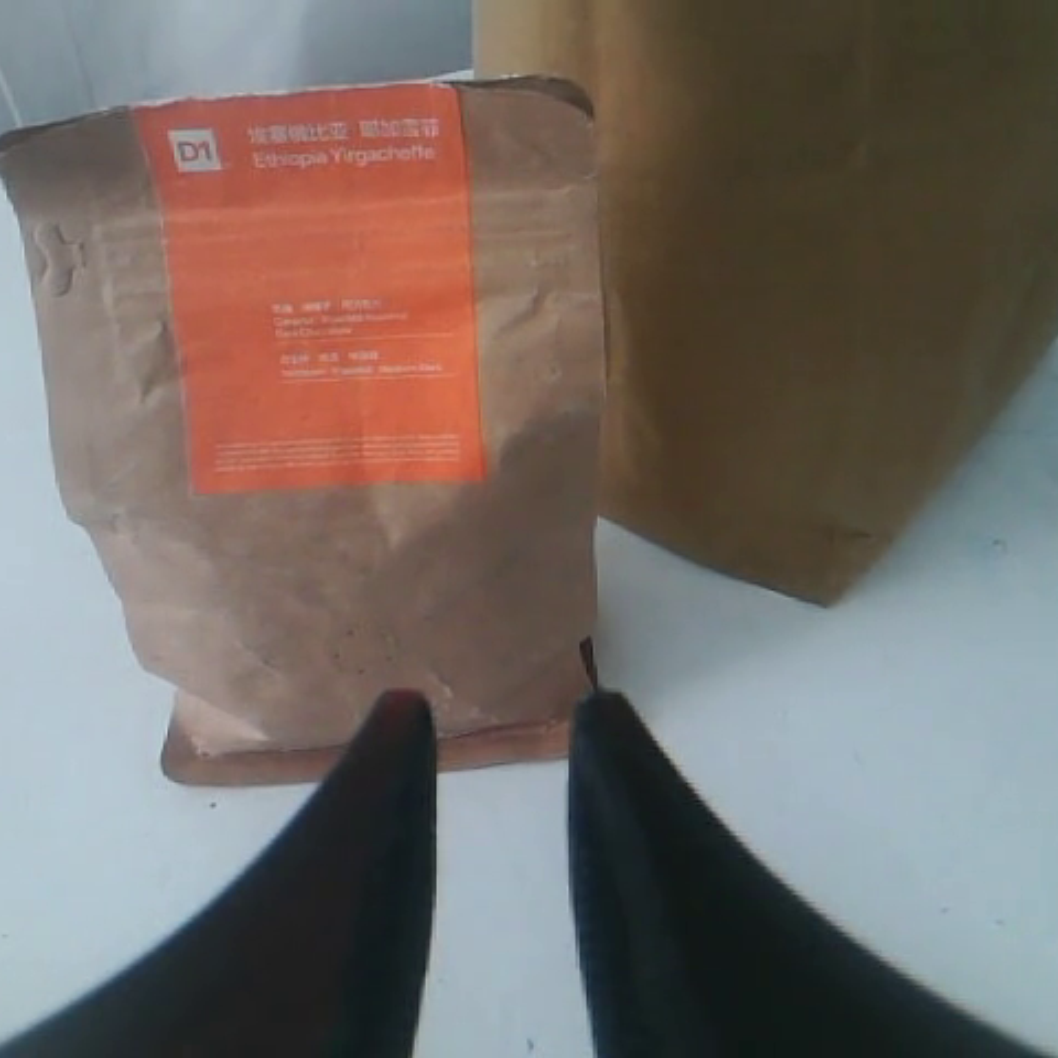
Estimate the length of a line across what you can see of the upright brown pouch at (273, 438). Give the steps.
Actual span ≈ 12.1 cm
Edges: (54, 455), (599, 413)
Apparent span = √((599 − 54)² + (455 − 413)²) = 547 px
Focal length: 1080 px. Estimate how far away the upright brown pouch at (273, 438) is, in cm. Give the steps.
Distance = focal length × actual span ÷ apparent span = 1080 × 12.1 ÷ 547 = 23.9 cm
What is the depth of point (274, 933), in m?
0.072
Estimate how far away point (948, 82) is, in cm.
27.5
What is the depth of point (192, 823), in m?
0.289
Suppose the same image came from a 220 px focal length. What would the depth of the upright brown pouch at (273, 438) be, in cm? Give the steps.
Distance = focal length × actual span ÷ apparent span = 220 × 12.1 ÷ 547 = 4.9 cm
